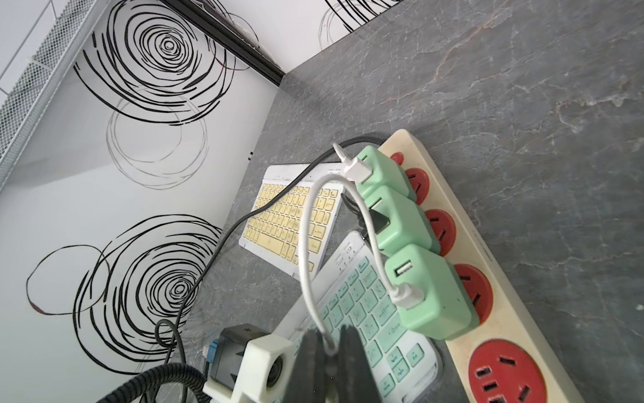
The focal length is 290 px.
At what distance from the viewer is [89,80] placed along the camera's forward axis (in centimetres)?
55.3

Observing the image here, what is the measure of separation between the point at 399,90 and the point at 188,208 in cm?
53.4

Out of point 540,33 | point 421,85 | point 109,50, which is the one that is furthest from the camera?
point 109,50

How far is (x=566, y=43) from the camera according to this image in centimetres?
20.9

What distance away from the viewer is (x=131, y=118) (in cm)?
59.7

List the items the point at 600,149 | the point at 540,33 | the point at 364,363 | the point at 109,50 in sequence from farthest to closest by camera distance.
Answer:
the point at 109,50
the point at 540,33
the point at 600,149
the point at 364,363

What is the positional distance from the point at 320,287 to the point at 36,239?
0.542 metres

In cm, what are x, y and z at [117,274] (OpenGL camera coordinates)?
(-41.0, -13.3, -59.9)

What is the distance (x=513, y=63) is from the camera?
23.8cm

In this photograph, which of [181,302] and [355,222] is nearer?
[355,222]

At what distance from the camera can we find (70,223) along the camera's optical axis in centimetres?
55.3

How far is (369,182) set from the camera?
8.29 inches

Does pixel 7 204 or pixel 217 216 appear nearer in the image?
pixel 7 204

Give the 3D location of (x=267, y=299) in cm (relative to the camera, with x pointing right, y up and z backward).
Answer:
(-7.4, -12.4, -40.7)

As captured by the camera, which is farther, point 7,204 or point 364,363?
point 7,204

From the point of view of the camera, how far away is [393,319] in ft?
0.797

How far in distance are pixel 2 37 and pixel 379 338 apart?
2.384 feet

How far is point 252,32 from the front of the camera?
0.681 meters

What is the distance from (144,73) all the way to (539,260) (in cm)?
72.8

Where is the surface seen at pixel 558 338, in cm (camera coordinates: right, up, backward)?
(13.4, -7.2, -16.3)

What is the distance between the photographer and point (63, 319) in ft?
1.828

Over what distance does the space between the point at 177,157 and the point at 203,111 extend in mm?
118

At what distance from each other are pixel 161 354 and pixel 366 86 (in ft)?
2.177
